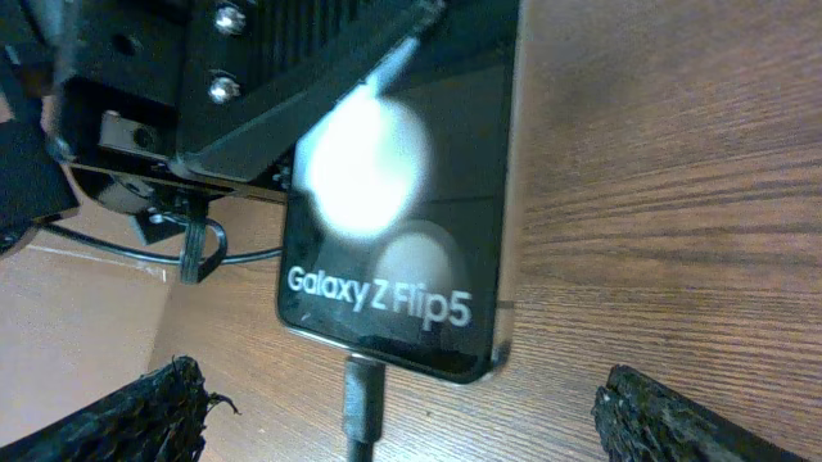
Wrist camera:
Should the arm shift up or down, in the image from its camera, to be aimed at the phone at pixel x=398, y=267?
It's up.
Going 30 millimetres along the direction the fingers point: short of the phone at pixel x=398, y=267 still? Return a boolean.
False
what's the side-to-side gap from the fingers to the phone at pixel x=398, y=267
Roughly is fine.
It's 2 millimetres left.
